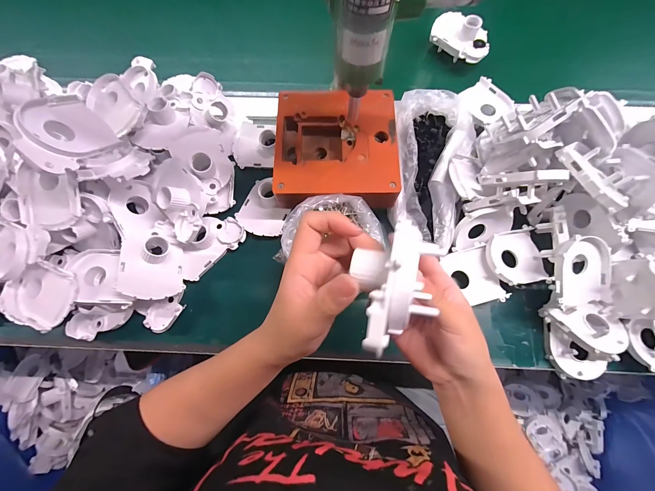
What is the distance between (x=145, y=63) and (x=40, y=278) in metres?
0.30

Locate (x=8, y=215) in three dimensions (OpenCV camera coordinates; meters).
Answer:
(-0.369, -0.035, 0.326)

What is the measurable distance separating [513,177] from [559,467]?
691mm

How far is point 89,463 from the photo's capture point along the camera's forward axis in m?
0.23

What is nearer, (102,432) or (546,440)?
(102,432)

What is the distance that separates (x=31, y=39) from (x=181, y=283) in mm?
1213

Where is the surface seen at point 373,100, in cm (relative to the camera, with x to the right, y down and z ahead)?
(6.0, -19.1, 36.9)

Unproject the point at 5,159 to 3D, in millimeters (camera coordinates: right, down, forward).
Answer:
(-366, -98, 321)

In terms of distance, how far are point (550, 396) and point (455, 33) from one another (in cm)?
76.3

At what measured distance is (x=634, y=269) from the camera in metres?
0.30

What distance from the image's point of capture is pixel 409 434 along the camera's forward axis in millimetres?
275

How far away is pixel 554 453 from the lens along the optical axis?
2.074 feet

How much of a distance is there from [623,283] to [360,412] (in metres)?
0.33

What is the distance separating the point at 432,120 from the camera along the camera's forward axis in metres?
0.41

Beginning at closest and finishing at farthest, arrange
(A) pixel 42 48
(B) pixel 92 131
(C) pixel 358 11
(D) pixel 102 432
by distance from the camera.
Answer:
(C) pixel 358 11
(D) pixel 102 432
(B) pixel 92 131
(A) pixel 42 48

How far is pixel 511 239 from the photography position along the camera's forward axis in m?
0.36

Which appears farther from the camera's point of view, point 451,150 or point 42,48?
point 42,48

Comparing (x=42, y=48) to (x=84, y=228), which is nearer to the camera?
(x=84, y=228)

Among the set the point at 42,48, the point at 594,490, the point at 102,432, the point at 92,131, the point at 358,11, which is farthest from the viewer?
the point at 42,48

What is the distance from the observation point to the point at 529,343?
343 millimetres

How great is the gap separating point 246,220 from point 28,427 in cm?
65.0

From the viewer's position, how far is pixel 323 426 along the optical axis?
0.30 meters

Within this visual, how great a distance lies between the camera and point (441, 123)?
40.3cm
